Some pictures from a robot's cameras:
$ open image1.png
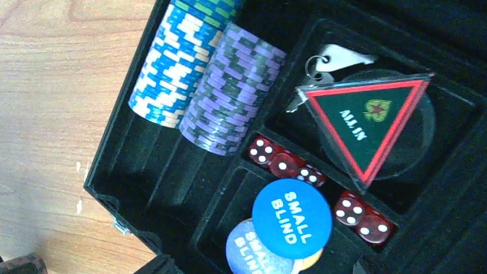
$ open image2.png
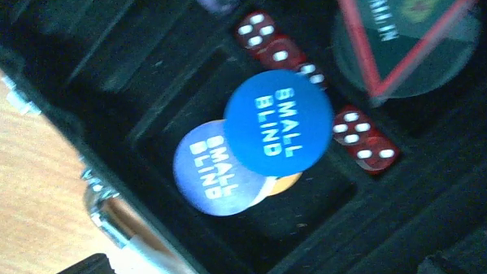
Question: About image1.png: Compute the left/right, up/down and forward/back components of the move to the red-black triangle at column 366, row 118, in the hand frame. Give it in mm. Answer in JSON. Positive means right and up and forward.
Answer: {"right_mm": 54, "up_mm": 17, "forward_mm": 92}

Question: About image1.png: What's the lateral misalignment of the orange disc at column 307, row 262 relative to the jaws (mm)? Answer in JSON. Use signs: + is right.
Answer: {"right_mm": 27}

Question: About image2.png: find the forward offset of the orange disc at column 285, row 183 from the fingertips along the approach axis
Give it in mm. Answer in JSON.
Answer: {"result_mm": 70}

